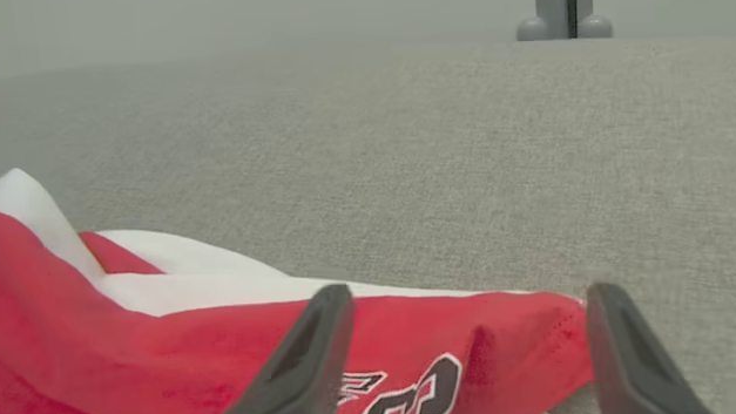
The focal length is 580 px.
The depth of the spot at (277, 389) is 8 cm.
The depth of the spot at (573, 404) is 16 cm.
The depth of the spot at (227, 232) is 28 cm.
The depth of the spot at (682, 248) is 20 cm.
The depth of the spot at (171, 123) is 39 cm.
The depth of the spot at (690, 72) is 30 cm.
